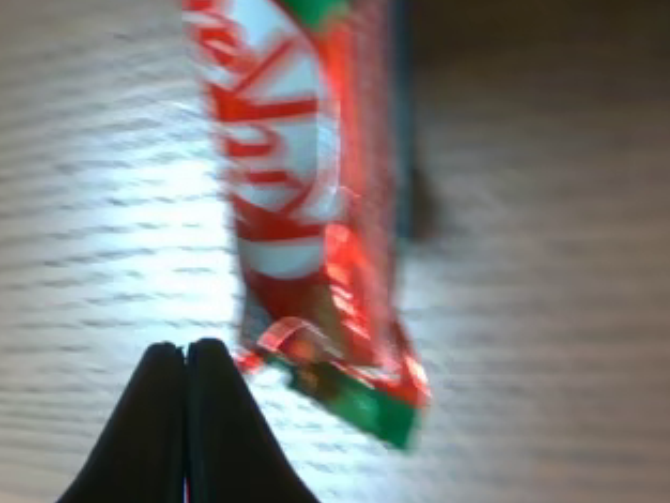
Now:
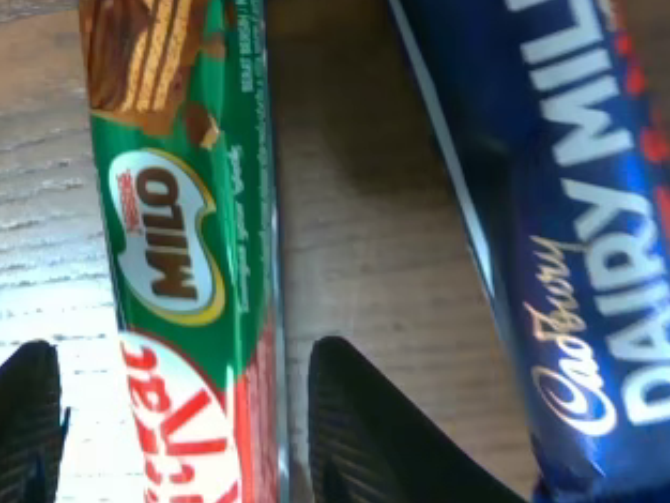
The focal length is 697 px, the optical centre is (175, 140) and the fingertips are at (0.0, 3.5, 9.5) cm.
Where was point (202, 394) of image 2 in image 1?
[290, 41]
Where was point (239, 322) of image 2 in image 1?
out of view
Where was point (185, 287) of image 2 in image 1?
out of view
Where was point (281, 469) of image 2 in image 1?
[395, 171]
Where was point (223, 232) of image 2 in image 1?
out of view
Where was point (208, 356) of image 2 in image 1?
out of view
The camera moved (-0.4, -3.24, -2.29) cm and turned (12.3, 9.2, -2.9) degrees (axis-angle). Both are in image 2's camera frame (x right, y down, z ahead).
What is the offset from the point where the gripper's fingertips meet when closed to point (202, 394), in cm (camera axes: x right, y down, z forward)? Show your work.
In image 1: (290, 41)
Lens distortion: small
With the camera's turn undone = (290, 41) rotated by (-12.3, -9.2, 2.9) degrees = (177, 195)
Parallax in y = 195 - 394 = -199 px
Pixels from centre = 195 - 140 = 55 px
Depth = (focal length * move down - pixels from centre * move ahead) / parallax = (697 * (-3.24) - 55 * (-2.29)) / (-199) = (-2258.28 - (-125.95)) / (-199) = -2132.33 / (-199) = 10.7 cm
Right of the camera = (x - centre x) * depth / focal length = (202 - 175) * 10.7 / 697 = 0.4 cm
Down from the camera = (y - centre y) * depth / focal length = (394 - 140) * 10.7 / 697 = 3.9 cm
From the fingertips = (right, down, depth) - fingertips = (0.4, 3.9, 10.7) - (0.0, 3.5, 9.5) = (0.4, 0.4, 1.2) cm
Would closing now pinch that exact spot? maybe
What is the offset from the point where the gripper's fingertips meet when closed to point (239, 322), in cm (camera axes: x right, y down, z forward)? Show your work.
In image 1: out of view, so can't triangulate
Estimated depth ≈ 10.6 cm
Right of the camera = (x - centre x) * depth / focal length = (239 - 175) * 10.6 / 697 = 1.0 cm
Down from the camera = (y - centre y) * depth / focal length = (322 - 140) * 10.6 / 697 = 2.8 cm
From the fingertips = (right, down, depth) - fingertips = (1.0, 2.8, 10.6) - (0.0, 3.5, 9.5) = (1.0, -0.7, 1.1) cm
Would closing now pinch that exact spot? maybe
